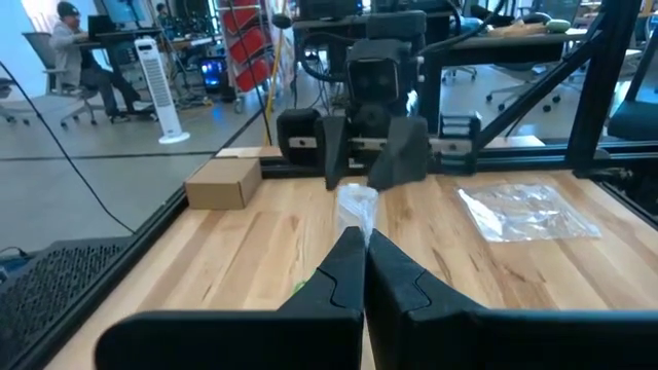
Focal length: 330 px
How much is the width of the cardboard box seen at column 222, row 184? Answer in centimetres.
Answer: Approx. 13 cm.
